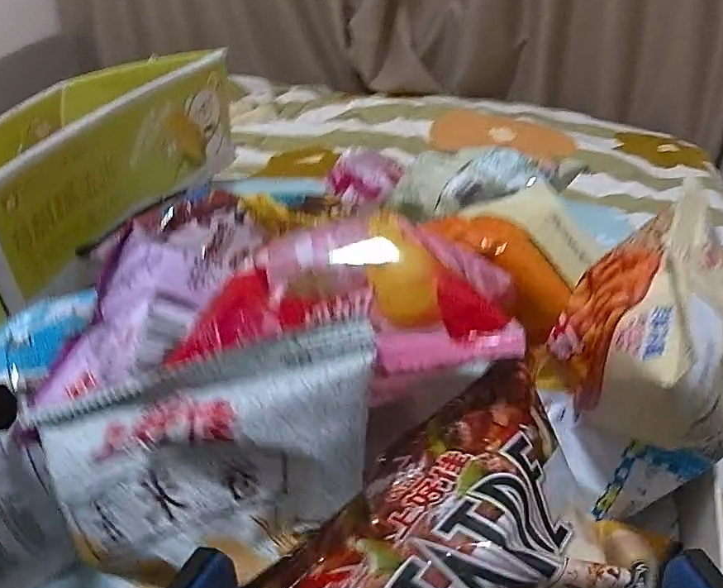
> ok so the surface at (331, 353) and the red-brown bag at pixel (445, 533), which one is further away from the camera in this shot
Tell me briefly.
My answer is the surface at (331, 353).
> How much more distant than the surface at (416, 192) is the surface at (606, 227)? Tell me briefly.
Roughly 7 centimeters.
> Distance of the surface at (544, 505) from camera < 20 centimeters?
yes
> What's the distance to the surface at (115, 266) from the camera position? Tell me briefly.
22 centimeters, roughly.
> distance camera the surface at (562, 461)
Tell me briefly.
Somewhere near 12 centimeters.
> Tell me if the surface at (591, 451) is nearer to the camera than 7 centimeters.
no
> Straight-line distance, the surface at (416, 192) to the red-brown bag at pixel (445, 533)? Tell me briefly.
Straight line: 24 centimeters.
